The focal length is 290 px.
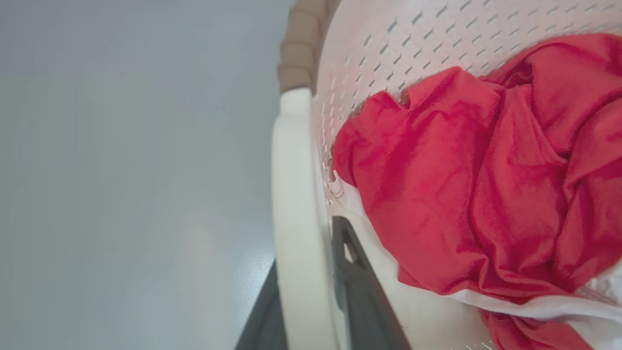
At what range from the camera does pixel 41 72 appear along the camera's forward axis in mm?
225

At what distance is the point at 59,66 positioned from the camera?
0.739 ft

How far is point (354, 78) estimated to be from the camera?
14.6 cm

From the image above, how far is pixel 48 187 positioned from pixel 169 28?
0.491ft

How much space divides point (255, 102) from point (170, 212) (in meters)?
0.104

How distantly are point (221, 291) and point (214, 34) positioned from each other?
19.4cm

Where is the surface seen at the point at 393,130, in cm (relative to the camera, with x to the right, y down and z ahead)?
(5.5, -3.0, 19.6)

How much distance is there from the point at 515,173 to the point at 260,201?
170mm

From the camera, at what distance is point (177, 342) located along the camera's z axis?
0.214m

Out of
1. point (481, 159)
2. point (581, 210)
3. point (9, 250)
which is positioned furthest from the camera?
point (9, 250)

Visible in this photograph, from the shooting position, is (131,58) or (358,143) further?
(131,58)

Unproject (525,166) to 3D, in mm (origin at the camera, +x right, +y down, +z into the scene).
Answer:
(127, -5, 166)

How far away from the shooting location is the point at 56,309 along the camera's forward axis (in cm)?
21.4

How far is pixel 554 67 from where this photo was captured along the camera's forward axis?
16.3 cm

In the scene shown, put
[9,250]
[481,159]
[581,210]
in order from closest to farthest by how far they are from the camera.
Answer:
[581,210] < [481,159] < [9,250]

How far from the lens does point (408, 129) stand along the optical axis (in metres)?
0.197

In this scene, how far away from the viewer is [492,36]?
0.155 m

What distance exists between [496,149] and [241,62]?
18.8cm

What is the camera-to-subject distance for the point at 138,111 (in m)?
0.224

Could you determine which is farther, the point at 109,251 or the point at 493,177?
the point at 109,251

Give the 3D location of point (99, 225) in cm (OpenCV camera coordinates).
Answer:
(-15.6, 3.7, 21.8)

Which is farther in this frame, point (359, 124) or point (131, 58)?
point (131, 58)

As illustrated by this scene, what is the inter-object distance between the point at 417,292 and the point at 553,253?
8.5 cm
